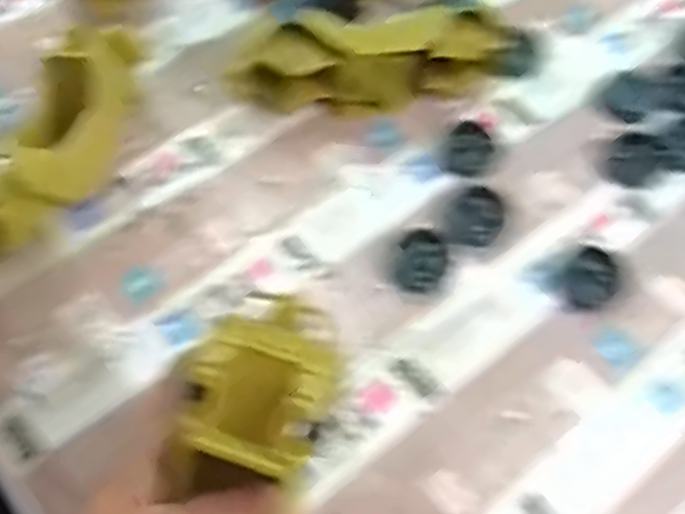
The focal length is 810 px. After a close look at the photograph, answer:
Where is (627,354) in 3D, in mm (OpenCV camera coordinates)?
(160, 56, 478)

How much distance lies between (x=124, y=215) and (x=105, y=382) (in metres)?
0.109

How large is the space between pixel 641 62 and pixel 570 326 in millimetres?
227

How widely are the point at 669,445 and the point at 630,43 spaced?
0.968ft

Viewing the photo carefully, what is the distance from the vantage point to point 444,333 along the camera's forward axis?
46.4 centimetres

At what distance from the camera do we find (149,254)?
46.7 centimetres

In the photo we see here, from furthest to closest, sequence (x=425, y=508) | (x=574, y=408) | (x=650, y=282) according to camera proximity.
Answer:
(x=650, y=282) > (x=574, y=408) > (x=425, y=508)

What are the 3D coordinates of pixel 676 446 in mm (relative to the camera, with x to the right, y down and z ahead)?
(178, 103, 454)

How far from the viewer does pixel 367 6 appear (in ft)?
1.819

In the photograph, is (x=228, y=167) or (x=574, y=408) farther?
(x=228, y=167)

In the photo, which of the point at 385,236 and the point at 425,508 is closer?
the point at 425,508

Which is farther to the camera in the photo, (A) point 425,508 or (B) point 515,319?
(B) point 515,319

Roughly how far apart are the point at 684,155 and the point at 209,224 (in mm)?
307

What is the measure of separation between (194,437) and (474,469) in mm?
187

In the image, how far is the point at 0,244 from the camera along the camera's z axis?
1.365ft

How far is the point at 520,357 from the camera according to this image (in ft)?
1.525

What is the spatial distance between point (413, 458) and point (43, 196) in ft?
0.804

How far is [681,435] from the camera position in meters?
0.458

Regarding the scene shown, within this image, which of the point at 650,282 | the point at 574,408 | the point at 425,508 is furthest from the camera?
the point at 650,282

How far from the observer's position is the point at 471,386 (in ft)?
1.482

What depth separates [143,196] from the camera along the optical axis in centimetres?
49.0

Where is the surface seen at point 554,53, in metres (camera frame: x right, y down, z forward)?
(0.146, -0.142, 0.598)

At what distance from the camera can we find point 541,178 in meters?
0.527
